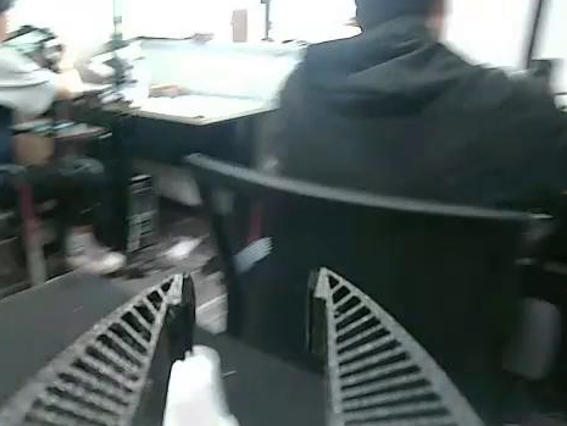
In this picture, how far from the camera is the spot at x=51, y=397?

Its depth is about 0.089 metres.

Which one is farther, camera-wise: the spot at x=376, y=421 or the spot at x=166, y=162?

Farther: the spot at x=166, y=162

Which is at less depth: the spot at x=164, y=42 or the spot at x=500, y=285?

Going with the spot at x=500, y=285.

